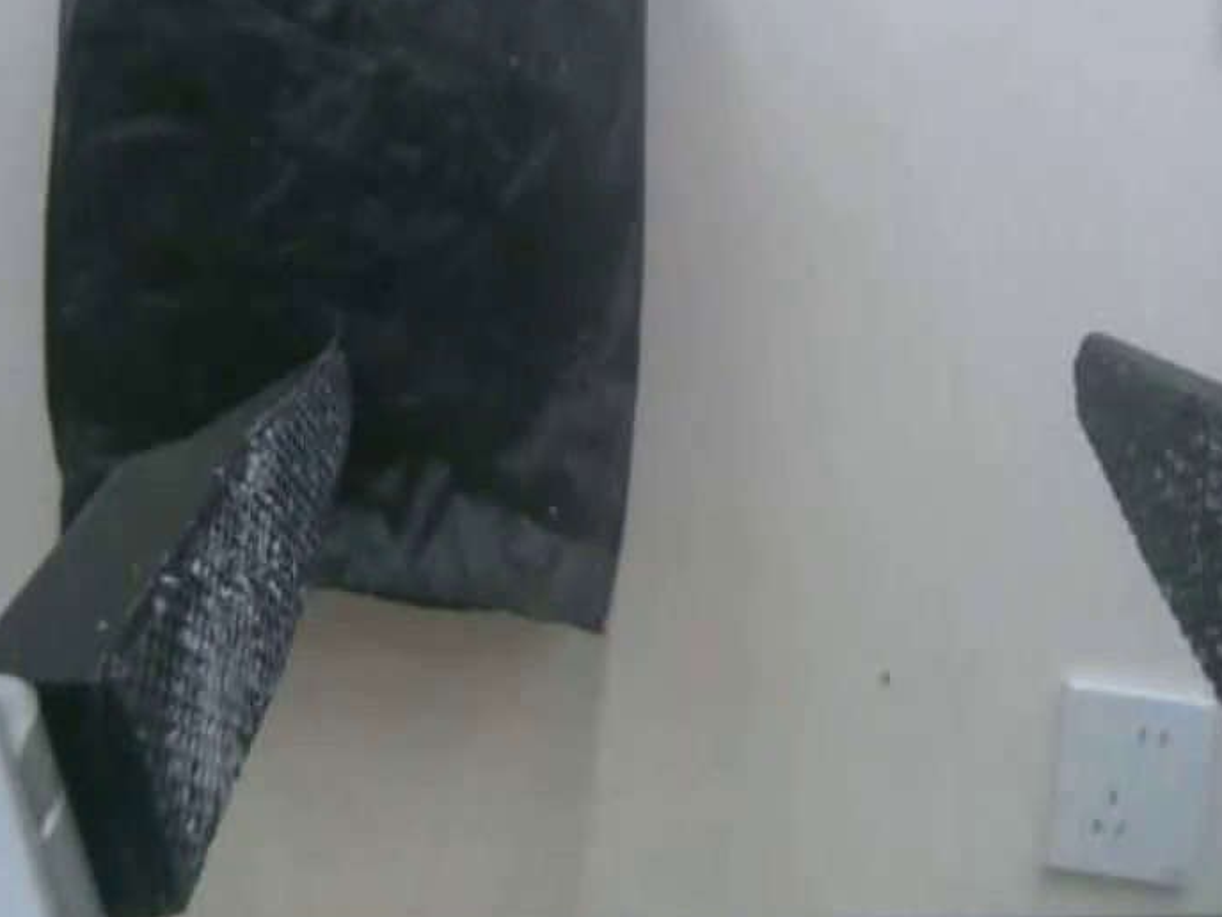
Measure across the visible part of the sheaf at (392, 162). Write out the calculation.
Actual size ≈ 28.7 cm
Opposite edges: (51, 146), (644, 174)
Size in the image = √((644 - 51)² + (174 - 146)²) = 594 px
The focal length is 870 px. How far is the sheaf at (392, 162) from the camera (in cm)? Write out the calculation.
Distance = focal length · actual size / size in the image = 870 · 28.7 / 594 = 42.0 cm
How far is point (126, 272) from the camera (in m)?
0.416
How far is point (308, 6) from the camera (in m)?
0.400
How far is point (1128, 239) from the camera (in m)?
0.458
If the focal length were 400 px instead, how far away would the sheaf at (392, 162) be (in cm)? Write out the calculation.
Distance = focal length · actual size / size in the image = 400 · 28.7 / 594 = 19.3 cm
